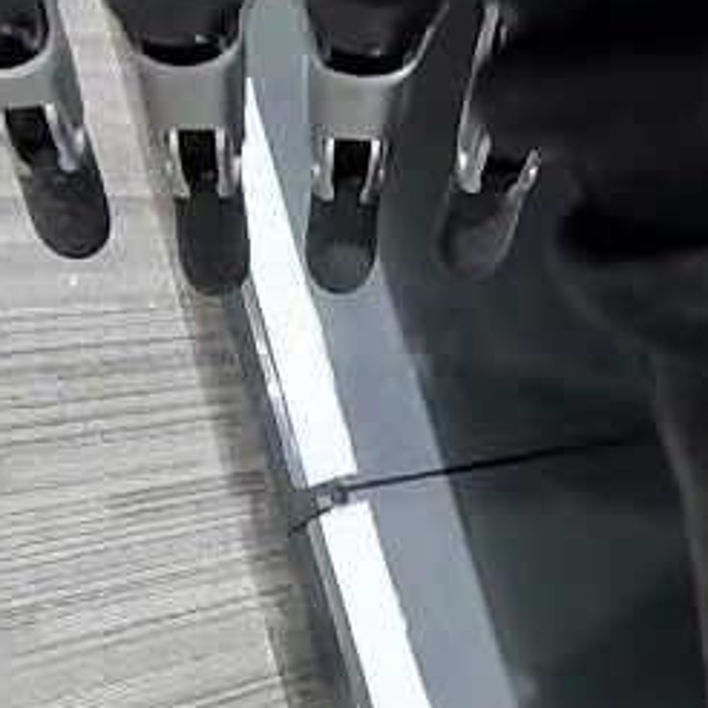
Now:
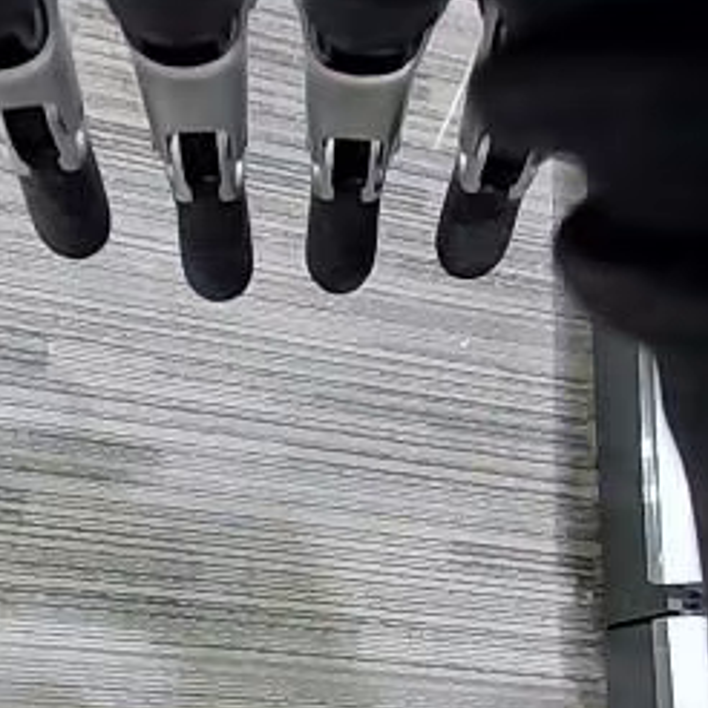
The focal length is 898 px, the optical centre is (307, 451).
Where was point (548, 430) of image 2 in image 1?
[185, 353]
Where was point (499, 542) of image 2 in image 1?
[161, 482]
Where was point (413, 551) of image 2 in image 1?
[72, 518]
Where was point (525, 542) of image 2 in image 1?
[189, 474]
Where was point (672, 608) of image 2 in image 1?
[322, 506]
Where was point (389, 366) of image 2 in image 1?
out of view
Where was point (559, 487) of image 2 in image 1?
[212, 409]
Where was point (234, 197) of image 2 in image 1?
on the gripper
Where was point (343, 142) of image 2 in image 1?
on the gripper
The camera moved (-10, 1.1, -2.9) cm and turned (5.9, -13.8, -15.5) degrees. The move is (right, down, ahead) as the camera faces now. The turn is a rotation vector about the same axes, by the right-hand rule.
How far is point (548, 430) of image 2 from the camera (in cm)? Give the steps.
In image 1: (185, 353)
Lens distortion: small
Without the rotation = (185, 353) rotated by (-5.9, 13.8, 15.5) degrees = (418, 446)
Parallax in x = 418 - 548 = -130 px
Pixels from centre = 418 - 307 = 111 px
Depth = (focal length * move right - pixels from centre * move ahead) / parallax = (898 * (-10) - 111 * (-2.9)) / (-130) = (-8980 - (-321.9)) / (-130) = -8658.1 / (-130) = 66.6 cm
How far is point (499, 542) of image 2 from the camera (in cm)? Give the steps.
In image 1: (161, 482)
Lens distortion: small
Without the rotation = (161, 482) rotated by (-5.9, 13.8, 15.5) degrees = (361, 563)
Parallax in x = 361 - 499 = -138 px
Pixels from centre = 361 - 307 = 54 px
Depth = (focal length * move right - pixels from centre * move ahead) / parallax = (898 * (-10) - 54 * (-2.9)) / (-138) = (-8980 - (-156.6)) / (-138) = -8823.4 / (-138) = 63.9 cm
